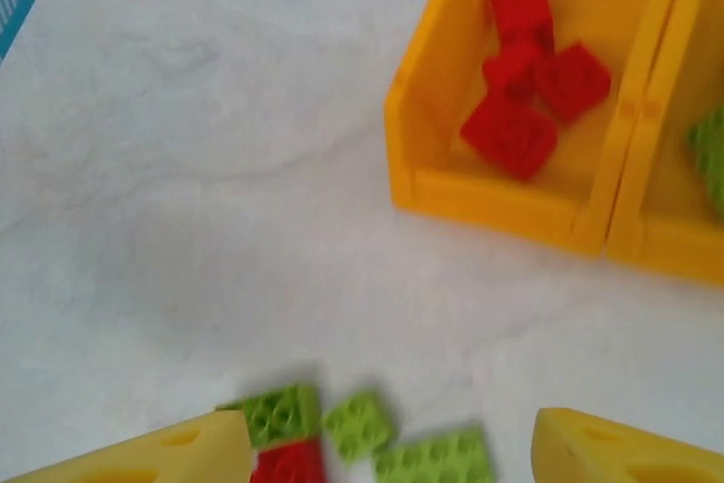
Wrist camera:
Query: tcp to the containers located at (516, 206) along the approach axis, how far
(in m)
Result: Approximately 0.178 meters.
Query: Quick one: lateral offset from the jaws to the containers located at (516, 206)? (in m)
Result: Right: 0.068 meters.
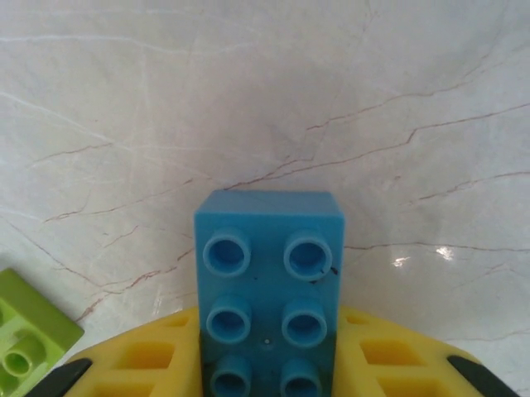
Query: Quick one: lateral offset from the jaws to the green brick located at (25, 347)? (in m)
Result: Left: 0.070 meters.
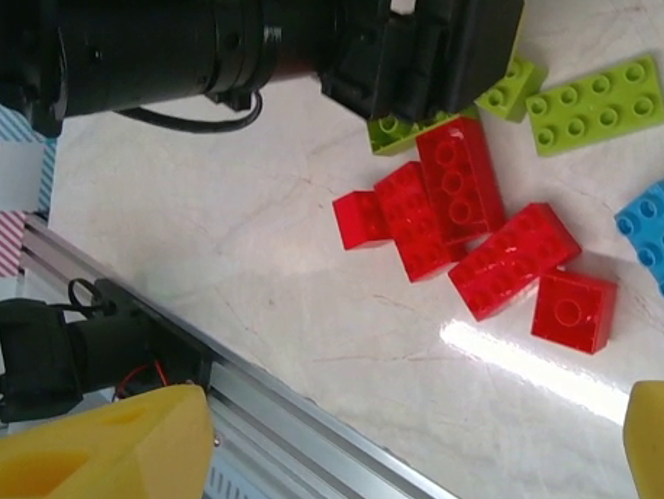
Query: Quick one: lateral offset from the jaws to the green brick located at (598, 105)? (in m)
Result: Right: 0.089 meters.
